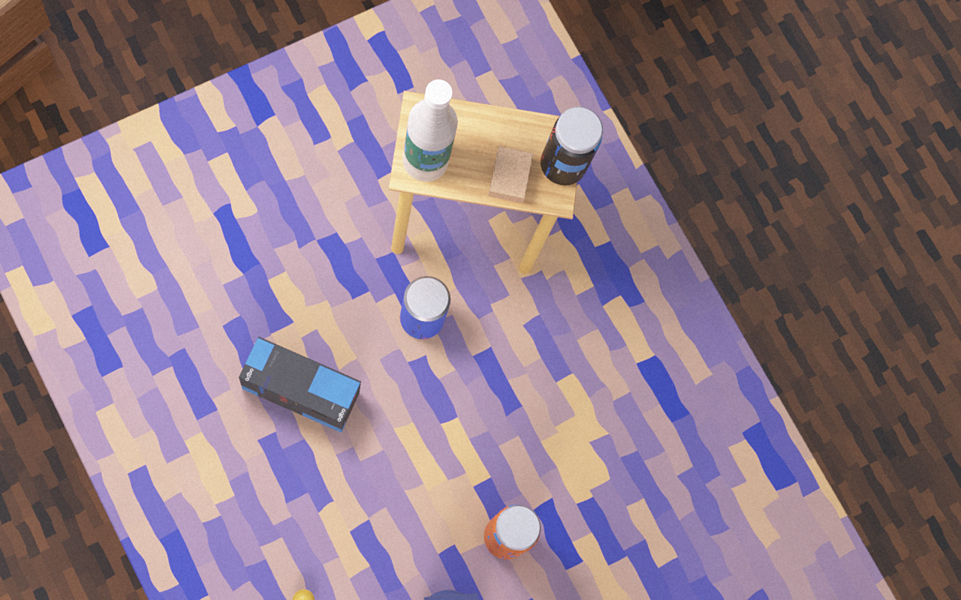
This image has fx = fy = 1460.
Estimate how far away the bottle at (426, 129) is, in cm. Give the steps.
Real size ≈ 5.8 cm
Opposite edges: (407, 125), (454, 136)
Size in pixels = sqrt((454 - 407)^2 + (136 - 125)^2) = 48 px
Depth = focal length * real size / size in pixels = 1460 * 5.8 / 48 = 176.4 cm
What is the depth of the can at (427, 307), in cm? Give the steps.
Real size ≈ 6.3 cm
Opposite edges: (403, 300), (446, 314)
Size in pixels = sqrt((446 - 403)^2 + (314 - 300)^2) = 45 px
Depth = focal length * real size / size in pixels = 1460 * 6.3 / 45 = 204.4 cm
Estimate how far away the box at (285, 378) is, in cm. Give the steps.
Real size ≈ 16.1 cm
Opposite edges: (246, 361), (352, 407)
Size in pixels = sqrt((352 - 246)^2 + (407 - 361)^2) = 116 px
Depth = focal length * real size / size in pixels = 1460 * 16.1 / 116 = 202.6 cm
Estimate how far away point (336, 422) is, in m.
2.044
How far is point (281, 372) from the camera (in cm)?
203.4
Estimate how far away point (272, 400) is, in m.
2.093
